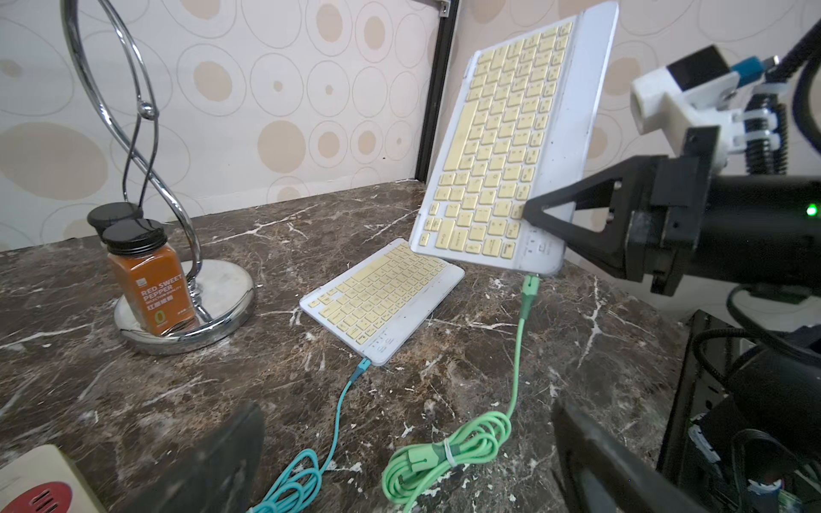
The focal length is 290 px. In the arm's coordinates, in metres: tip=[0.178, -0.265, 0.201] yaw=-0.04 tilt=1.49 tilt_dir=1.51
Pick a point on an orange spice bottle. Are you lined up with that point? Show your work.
Orange spice bottle: pixel (143, 259)
Spot straight below the gripper: below the picture
Gap right in the picture ≈ -0.230 m
Gap up in the picture ≈ 0.169 m
Picture right, in the arm's axes = (cos(yaw), sin(yaw)) = (cos(-0.04), sin(-0.04)) = (0.999, -0.040)
Picture up, in the arm's axes = (-sin(yaw), cos(yaw)) = (0.040, 0.999)
Move = gap right · picture right + gap up · picture up = -0.230 · (0.999, -0.040) + 0.169 · (0.040, 0.999) = (-0.223, 0.178) m
New position = tip + move = (0.178, -0.265) + (-0.223, 0.178) = (-0.045, -0.087) m
Length of the move = √((-0.223)² + 0.178²) = 0.285 m
Lined up (within 0.02 m)? 0.285 ≥ 0.02, so no
